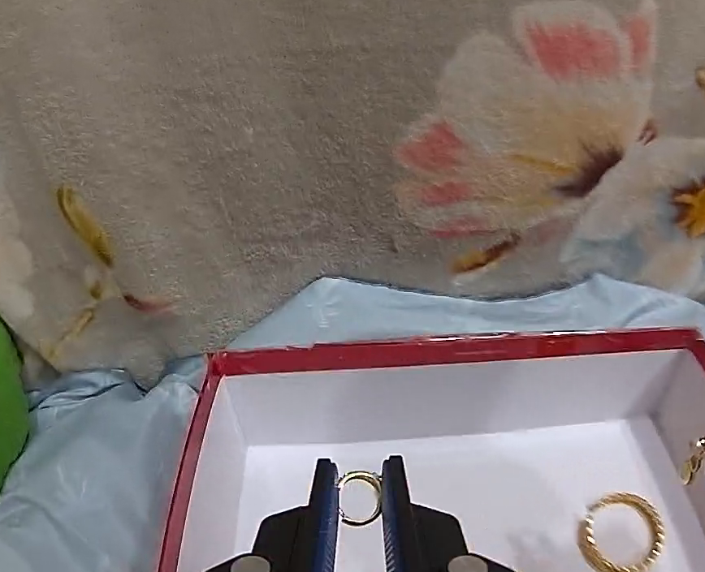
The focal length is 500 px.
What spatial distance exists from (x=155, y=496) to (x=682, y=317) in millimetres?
440

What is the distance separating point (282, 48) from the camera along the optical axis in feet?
0.85

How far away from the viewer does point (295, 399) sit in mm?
310

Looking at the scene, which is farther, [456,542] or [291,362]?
[291,362]

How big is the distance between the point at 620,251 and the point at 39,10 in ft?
1.49

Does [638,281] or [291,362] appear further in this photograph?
[638,281]

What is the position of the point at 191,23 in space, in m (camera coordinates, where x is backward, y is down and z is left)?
(-0.243, -0.149, 0.089)

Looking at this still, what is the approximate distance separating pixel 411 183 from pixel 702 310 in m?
0.29

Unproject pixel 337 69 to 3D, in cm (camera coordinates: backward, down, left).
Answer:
(-27.1, -12.6, 0.9)

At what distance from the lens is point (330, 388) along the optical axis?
0.30 meters

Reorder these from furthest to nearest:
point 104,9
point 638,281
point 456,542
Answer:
point 638,281, point 104,9, point 456,542

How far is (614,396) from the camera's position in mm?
317

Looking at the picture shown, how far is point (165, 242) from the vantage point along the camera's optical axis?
1.090 ft

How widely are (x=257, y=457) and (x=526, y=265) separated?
0.825ft

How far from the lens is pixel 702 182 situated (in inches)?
12.74

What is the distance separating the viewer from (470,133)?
0.30m

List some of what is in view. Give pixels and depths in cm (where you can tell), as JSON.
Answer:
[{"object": "grey floral blanket", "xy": [359, 60], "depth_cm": 26.8}, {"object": "small gold hoop earring", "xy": [359, 498]}, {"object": "twisted gold ring", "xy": [619, 531]}]

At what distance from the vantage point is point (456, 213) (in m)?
0.34
